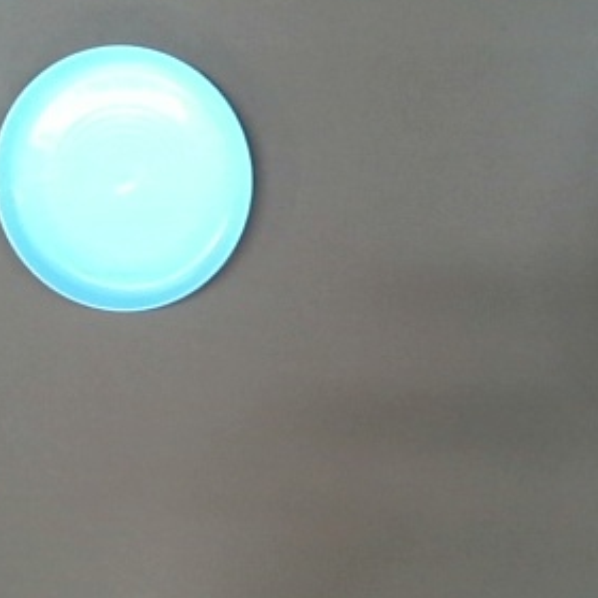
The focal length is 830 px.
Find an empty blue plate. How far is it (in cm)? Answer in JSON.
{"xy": [126, 179], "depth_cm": 59.3}
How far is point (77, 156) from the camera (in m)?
0.591
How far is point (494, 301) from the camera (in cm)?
60.2
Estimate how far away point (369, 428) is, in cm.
63.0
